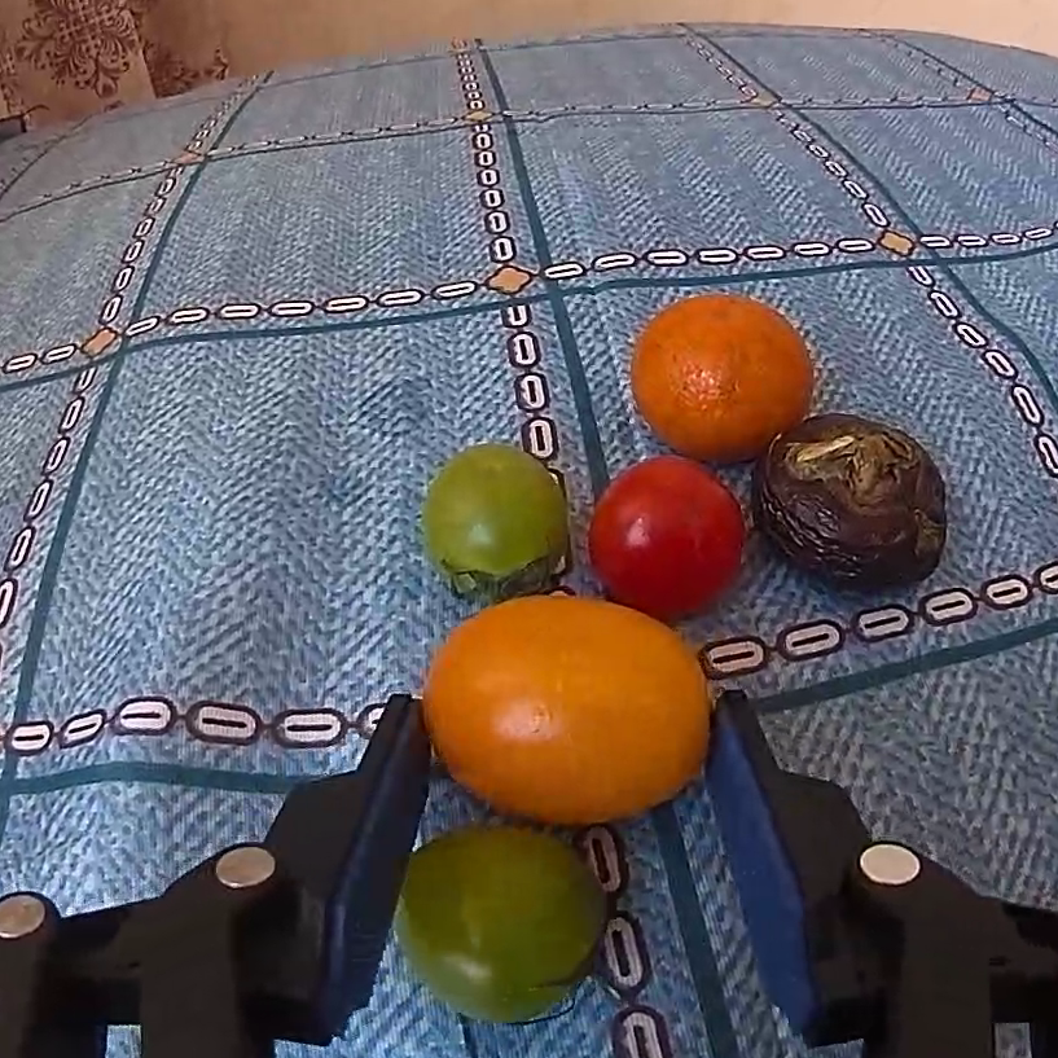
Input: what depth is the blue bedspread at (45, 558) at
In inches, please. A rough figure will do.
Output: ~6 in.
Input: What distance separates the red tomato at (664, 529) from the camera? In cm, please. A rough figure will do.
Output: ~14 cm.
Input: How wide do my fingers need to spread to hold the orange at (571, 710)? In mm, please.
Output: ~42 mm.
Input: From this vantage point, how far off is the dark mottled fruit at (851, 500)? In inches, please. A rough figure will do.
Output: ~6 in.
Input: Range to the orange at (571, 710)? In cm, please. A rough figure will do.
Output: ~11 cm.
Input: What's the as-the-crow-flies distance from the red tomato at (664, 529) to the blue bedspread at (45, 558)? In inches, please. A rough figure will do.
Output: ~5 in.
